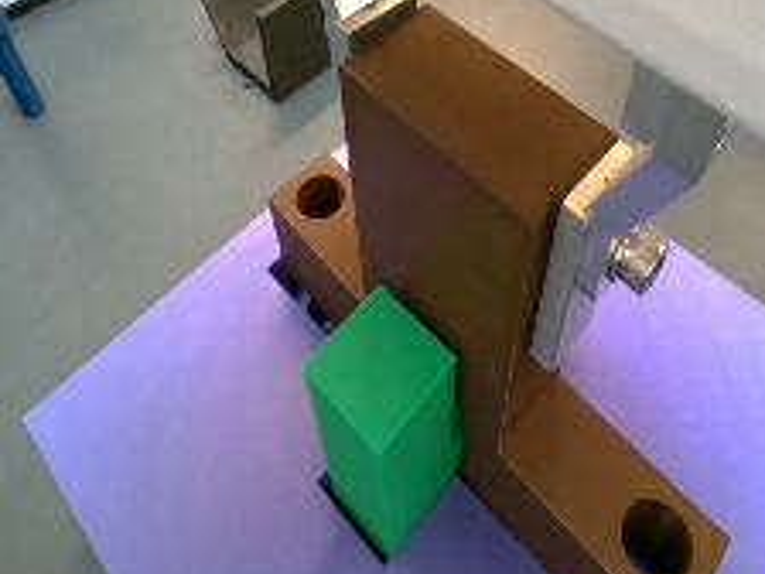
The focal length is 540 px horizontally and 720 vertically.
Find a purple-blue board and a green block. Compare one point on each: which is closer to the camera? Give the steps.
Purple-blue board: at (206, 490), depth ≈ 18.7 cm
Green block: at (384, 404), depth ≈ 13.8 cm
Compare the depths: 13.8 < 18.7
Closer: green block
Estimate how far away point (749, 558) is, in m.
0.175
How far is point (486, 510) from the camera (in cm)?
18.3
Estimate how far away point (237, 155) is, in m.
0.352
